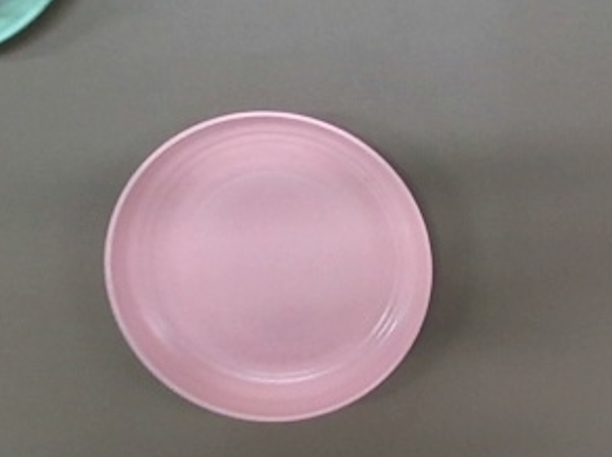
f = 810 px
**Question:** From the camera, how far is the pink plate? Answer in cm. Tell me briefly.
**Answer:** Depth: 51.5 cm.

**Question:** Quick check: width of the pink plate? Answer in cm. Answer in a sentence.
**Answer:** I'd put it at 19.7 cm.

